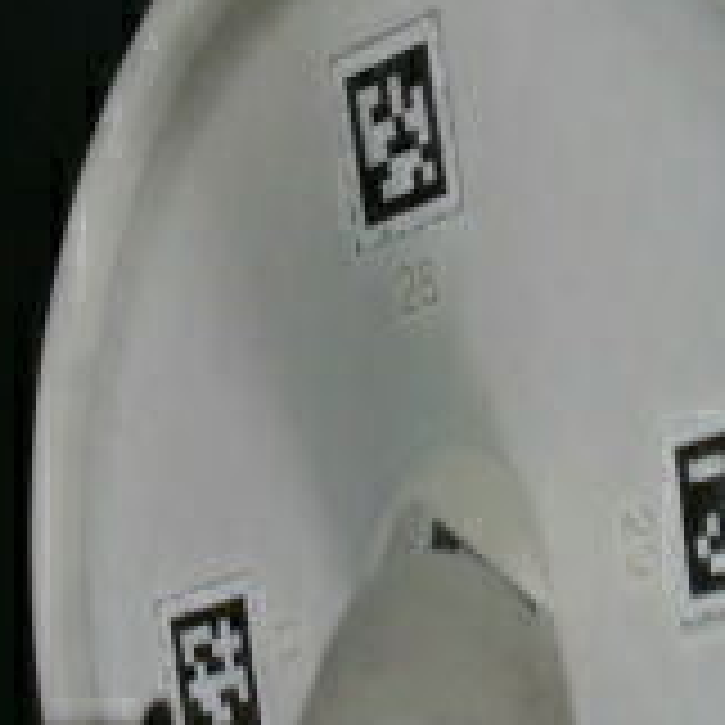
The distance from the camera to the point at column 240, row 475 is 6.9 inches.
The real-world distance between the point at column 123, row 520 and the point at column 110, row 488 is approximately 0.2 inches.
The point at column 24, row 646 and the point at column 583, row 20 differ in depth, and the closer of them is the point at column 583, row 20.
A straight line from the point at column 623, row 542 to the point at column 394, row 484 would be 2.1 inches long.
